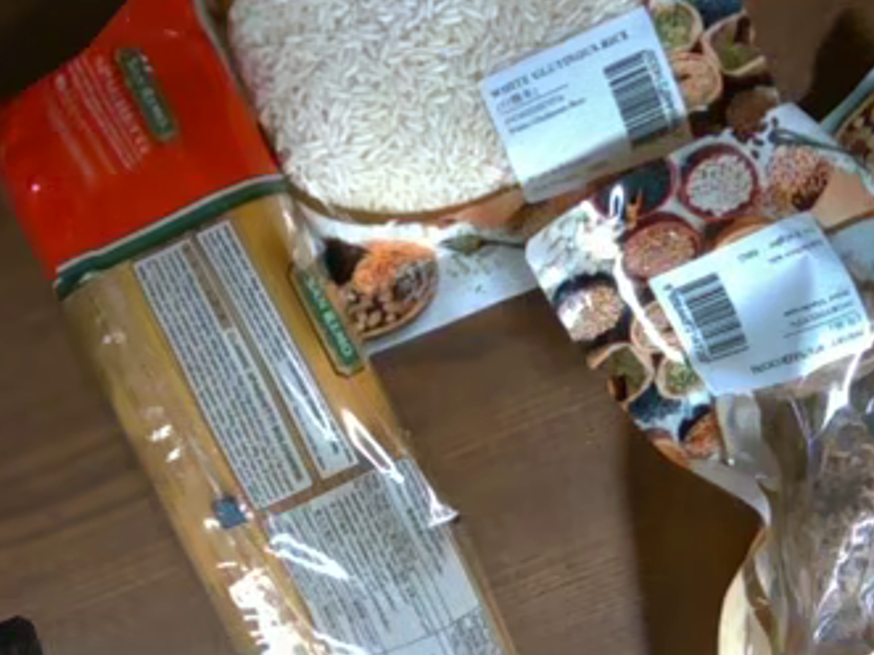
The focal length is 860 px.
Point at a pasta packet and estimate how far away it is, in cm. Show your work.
Pixel: (297, 487)
Edge pixels: (156, 493), (384, 389)
Apparent size = √((384 − 156)² + (493 − 389)²) = 251 px
Physical size ≈ 7.3 cm
Depth = focal length × physical size / apparent size = 860 × 7.3 / 251 = 25.0 cm
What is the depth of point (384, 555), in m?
0.235
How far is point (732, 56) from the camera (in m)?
0.237
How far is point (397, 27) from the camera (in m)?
0.235
